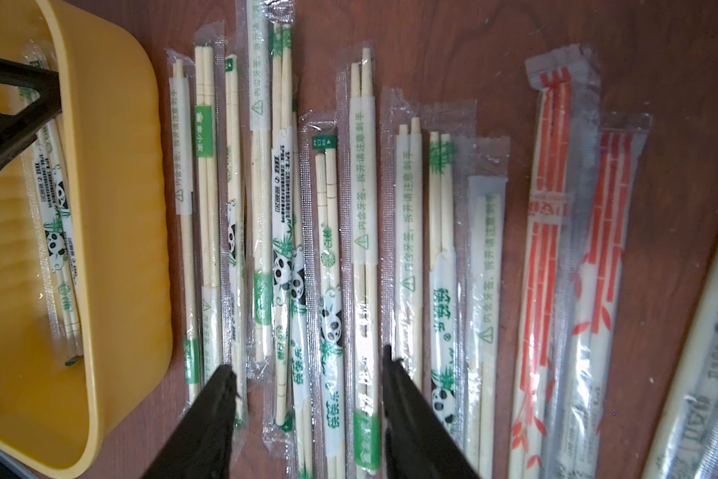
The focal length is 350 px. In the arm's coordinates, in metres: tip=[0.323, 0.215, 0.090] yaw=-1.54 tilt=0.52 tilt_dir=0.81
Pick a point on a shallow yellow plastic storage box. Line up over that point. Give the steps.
Shallow yellow plastic storage box: pixel (43, 408)
Going straight down, the gripper lands at: (376, 289)
Gap right in the picture ≈ -0.209 m
Gap up in the picture ≈ -0.096 m
Picture right, in the arm's axes = (cos(yaw), sin(yaw)) = (cos(-1.54), sin(-1.54)) = (0.031, -1.000)
Picture up, in the arm's axes = (-sin(yaw), cos(yaw)) = (1.000, 0.031)
Move = gap right * picture right + gap up * picture up = -0.209 * (0.031, -1.000) + (-0.096) * (1.000, 0.031) = (-0.102, 0.206) m
New position = tip + move = (0.323, 0.215) + (-0.102, 0.206) = (0.221, 0.421) m
Distance to move = sqrt((-0.102)^2 + 0.206^2) = 0.230 m
Lined up already (within 0.02 m)? 0.230 >= 0.02, so no
